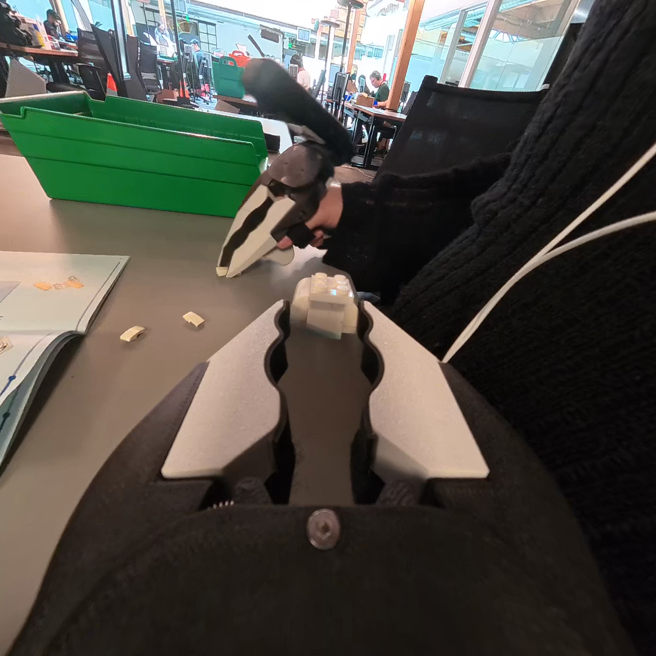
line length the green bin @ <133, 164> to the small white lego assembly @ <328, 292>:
40 centimeters.
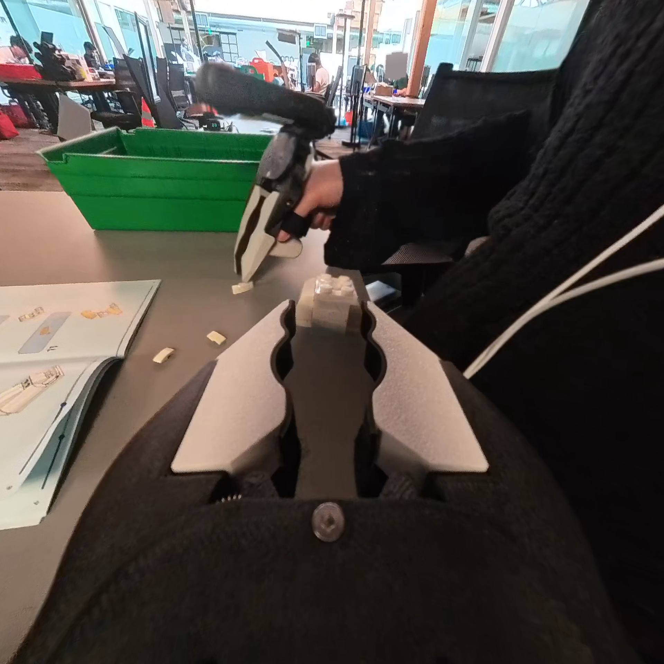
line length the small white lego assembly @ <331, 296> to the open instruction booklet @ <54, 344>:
27 centimeters.
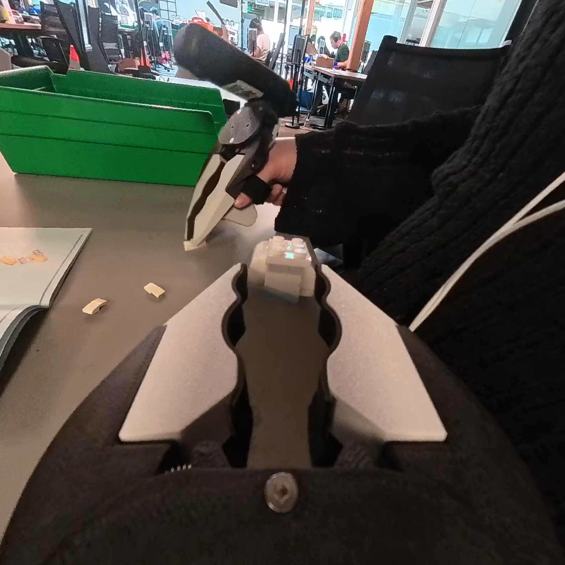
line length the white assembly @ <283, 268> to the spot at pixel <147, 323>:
15 centimeters.
